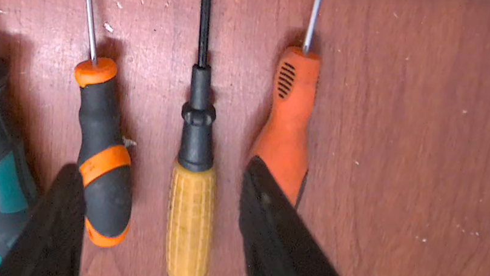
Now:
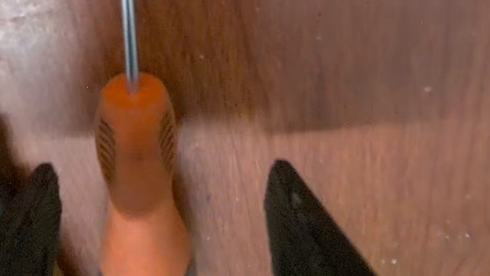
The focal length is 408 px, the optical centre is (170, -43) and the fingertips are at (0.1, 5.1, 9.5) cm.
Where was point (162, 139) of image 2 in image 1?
[313, 83]
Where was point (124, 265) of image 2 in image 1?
[277, 149]
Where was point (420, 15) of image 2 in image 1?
[466, 62]
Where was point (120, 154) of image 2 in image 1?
[297, 80]
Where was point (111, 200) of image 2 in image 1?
[278, 110]
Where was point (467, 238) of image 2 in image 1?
[477, 237]
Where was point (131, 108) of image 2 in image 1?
[307, 58]
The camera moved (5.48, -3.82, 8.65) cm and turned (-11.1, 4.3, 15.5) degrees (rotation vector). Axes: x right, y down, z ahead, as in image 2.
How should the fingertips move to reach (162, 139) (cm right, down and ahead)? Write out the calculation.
Match in image 1: (313, 83)
Lens distortion: small
With the camera's turn undone = (313, 83) rotated by (11.1, -4.3, -15.5) degrees = (292, -37)
Parallax in y = -37 − 139 = -176 px
Pixels from centre = -37 − (-43) = 6 px
Depth = (focal length × move down − pixels from centre × move ahead) ÷ parallax = (408 × (-3.82) − 6 × 8.65) ÷ (-176) = (-1558.56 − 51.9) ÷ (-176) = -1610.46 ÷ (-176) = 9.2 cm
Right of the camera ≈ -0.2 cm
Down from the camera ≈ 3.8 cm
From the fingertips = (right, down, depth) − fingertips = (-0.2, 3.8, 9.2) − (0.1, 5.1, 9.5) = (-0.3, -1.3, -0.3) cm
If I closed now, would that point be between the fingertips? maybe
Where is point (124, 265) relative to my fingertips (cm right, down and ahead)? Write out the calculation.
Match in image 1: (277, 149)
Lens distortion: small
With the camera's turn undone = (277, 149) rotated by (11.1, -4.3, -15.5) degrees = (273, 30)
Parallax in y = 30 − 265 = -235 px
Pixels from centre = 30 − (-43) = 73 px
Depth = (focal length × move down − pixels from centre × move ahead) ÷ parallax = (408 × (-3.82) − 73 × 8.65) ÷ (-235) = (-1558.56 − 631.45) ÷ (-235) = -2190.01 ÷ (-235) = 9.3 cm
Right of the camera ≈ -1.0 cm
Down from the camera ≈ 6.6 cm
From the fingertips = (right, down, depth) − fingertips = (-1.0, 6.6, 9.3) − (0.1, 5.1, 9.5) = (-1.1, 1.5, -0.2) cm
If I closed now, would that point be between the fingertips? maybe
